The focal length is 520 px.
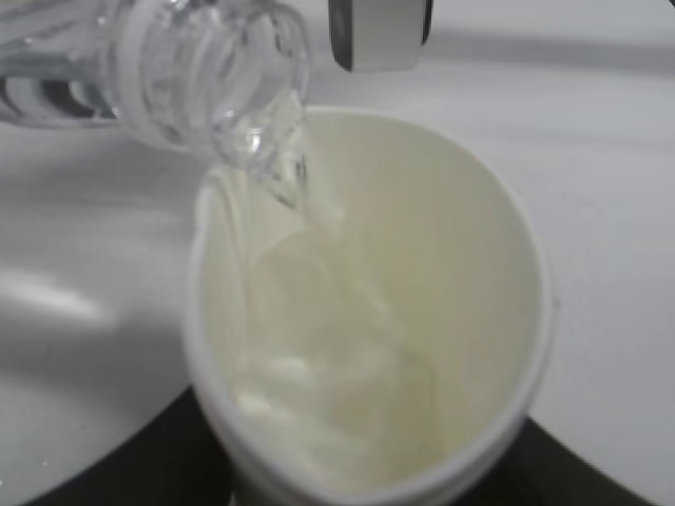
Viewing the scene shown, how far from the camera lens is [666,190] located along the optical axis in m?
0.256

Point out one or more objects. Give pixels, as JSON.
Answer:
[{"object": "cup", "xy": [422, 317]}]

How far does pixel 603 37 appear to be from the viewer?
0.395 metres

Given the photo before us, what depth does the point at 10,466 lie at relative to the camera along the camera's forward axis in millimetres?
151

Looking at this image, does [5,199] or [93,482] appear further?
[5,199]

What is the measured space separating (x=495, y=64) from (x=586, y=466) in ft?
1.078

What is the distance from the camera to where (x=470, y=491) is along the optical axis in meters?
0.095

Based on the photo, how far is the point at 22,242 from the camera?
219 millimetres

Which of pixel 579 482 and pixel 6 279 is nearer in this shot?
pixel 579 482

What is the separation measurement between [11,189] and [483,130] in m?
0.245

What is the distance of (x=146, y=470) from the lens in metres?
0.072

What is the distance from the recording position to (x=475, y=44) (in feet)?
1.255

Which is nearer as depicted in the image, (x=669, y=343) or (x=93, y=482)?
(x=93, y=482)

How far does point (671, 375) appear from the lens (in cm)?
17.8

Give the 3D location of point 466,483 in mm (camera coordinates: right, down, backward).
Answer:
(24, 46, -96)

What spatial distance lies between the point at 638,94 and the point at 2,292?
359mm

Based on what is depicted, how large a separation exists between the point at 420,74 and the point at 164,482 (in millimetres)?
322

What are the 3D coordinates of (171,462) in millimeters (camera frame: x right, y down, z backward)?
(-24, 32, -75)
